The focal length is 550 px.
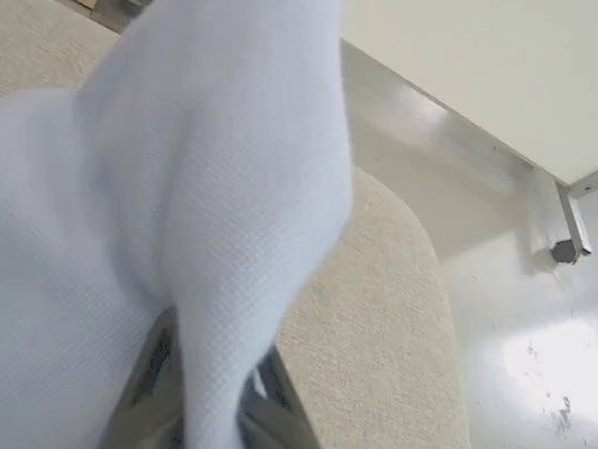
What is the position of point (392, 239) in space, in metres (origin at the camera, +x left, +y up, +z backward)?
(-0.068, -0.013, -0.441)

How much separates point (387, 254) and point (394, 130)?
0.887 metres

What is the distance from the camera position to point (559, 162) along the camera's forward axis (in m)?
1.467

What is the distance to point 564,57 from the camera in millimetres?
1208

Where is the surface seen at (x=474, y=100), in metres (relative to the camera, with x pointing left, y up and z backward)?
(-0.360, 0.258, -1.291)

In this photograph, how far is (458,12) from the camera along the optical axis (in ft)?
3.635

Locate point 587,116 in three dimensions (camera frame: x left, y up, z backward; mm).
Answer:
(-603, 226, -1342)

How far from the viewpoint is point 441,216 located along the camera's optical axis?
1188 millimetres

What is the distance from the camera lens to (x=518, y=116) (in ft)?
4.370

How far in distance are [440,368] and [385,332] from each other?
48 mm

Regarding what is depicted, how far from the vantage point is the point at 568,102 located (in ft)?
4.282

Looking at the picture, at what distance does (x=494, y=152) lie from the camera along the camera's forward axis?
1.461 meters

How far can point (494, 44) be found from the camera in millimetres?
1174

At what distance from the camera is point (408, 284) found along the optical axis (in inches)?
16.82

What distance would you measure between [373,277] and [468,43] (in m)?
0.894

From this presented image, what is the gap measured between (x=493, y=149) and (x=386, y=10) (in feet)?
1.693

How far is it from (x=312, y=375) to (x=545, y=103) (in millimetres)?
1173

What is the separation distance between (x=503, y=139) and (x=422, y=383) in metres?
1.141
